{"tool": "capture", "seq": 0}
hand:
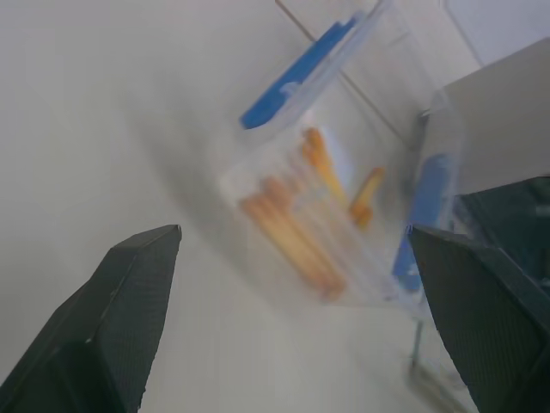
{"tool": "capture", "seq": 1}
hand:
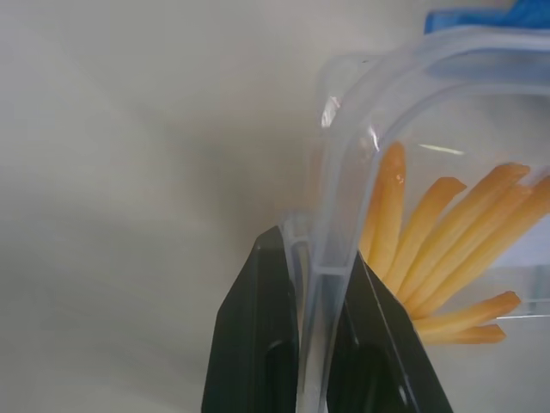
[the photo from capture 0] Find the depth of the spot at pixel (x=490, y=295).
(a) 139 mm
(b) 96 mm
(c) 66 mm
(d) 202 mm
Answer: (c) 66 mm
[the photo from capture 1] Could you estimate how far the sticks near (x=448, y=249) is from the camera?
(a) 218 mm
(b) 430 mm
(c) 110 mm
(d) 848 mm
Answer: (c) 110 mm
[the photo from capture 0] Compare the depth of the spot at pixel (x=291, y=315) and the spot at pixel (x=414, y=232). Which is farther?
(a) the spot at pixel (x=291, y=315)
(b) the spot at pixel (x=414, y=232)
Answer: (a) the spot at pixel (x=291, y=315)
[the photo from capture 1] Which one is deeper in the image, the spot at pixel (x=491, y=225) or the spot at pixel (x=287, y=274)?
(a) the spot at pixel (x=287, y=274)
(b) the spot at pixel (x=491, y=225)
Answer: (b) the spot at pixel (x=491, y=225)
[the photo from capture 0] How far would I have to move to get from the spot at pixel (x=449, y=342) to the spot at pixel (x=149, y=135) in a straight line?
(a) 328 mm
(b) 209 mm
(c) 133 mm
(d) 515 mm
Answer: (c) 133 mm
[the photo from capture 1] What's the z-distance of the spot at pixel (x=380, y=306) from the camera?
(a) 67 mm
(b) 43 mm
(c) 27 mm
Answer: (a) 67 mm
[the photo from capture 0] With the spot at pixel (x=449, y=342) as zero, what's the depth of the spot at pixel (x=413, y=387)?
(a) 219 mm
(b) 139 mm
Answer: (b) 139 mm
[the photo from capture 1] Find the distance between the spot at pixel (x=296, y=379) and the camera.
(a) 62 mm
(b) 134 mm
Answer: (a) 62 mm
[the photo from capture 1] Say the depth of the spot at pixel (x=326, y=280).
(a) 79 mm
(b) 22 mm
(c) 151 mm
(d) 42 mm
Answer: (a) 79 mm
